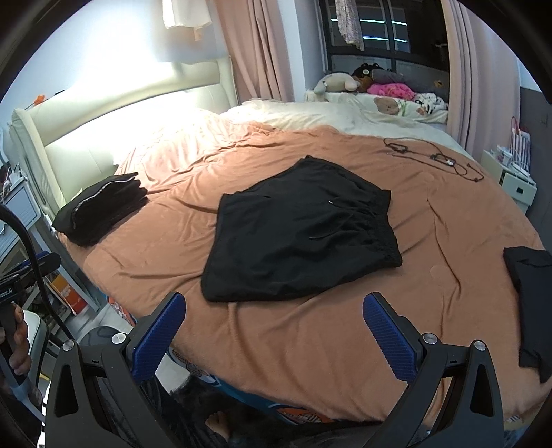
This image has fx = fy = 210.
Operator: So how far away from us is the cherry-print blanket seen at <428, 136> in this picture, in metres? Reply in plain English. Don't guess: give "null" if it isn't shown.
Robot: null
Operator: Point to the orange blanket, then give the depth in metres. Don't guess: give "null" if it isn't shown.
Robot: <345, 327>, 0.242 meters
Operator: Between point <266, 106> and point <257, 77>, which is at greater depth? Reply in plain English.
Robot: Looks like point <257, 77>.
